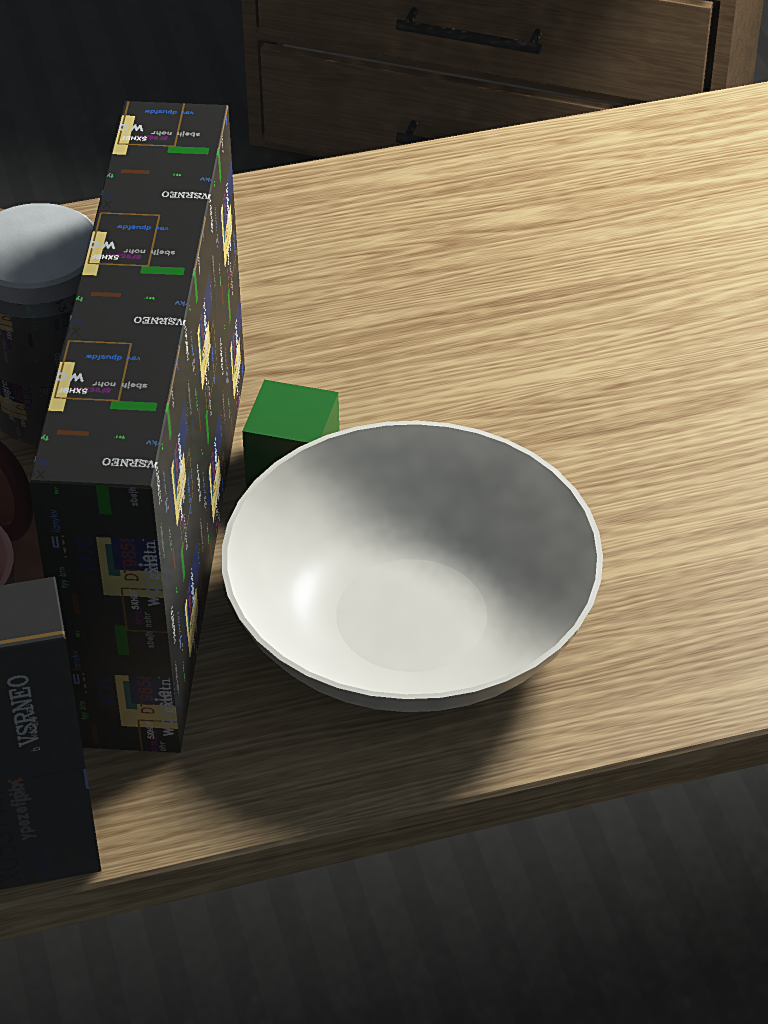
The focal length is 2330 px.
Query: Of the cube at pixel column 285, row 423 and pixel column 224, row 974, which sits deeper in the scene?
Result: Pixel column 224, row 974
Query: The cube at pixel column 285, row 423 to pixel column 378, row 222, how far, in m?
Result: 0.24 m
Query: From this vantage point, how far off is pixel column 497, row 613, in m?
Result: 1.23 m
